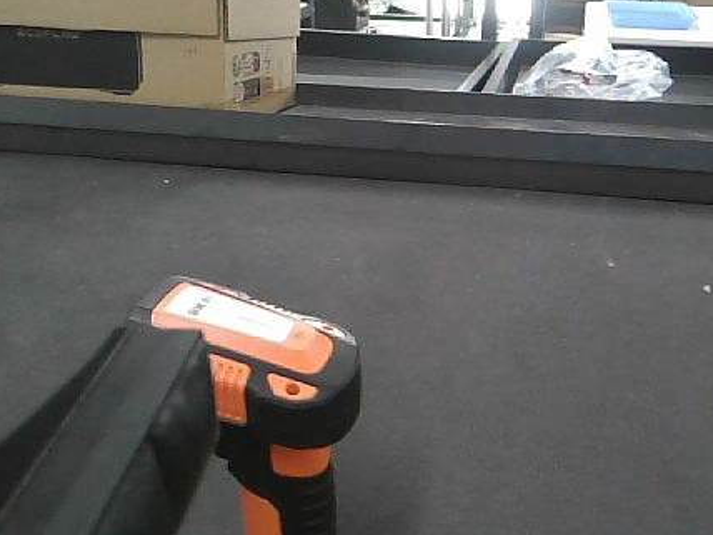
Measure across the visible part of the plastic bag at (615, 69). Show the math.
Actual span ~ 28.1 cm
Opposite edges: (533, 65), (668, 72)
Span in pixels = sqrt((668 - 533)**2 + (72 - 65)**2) = 135 px
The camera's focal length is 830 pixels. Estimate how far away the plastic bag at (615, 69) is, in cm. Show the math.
Depth = focal length * actual span / span in pixels = 830 * 28.1 / 135 = 172.8 cm
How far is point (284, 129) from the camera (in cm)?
102.3
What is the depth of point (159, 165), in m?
1.063
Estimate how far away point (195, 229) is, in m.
0.885
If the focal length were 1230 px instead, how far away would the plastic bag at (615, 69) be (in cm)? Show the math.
Depth = focal length * actual span / span in pixels = 1230 * 28.1 / 135 = 256.0 cm
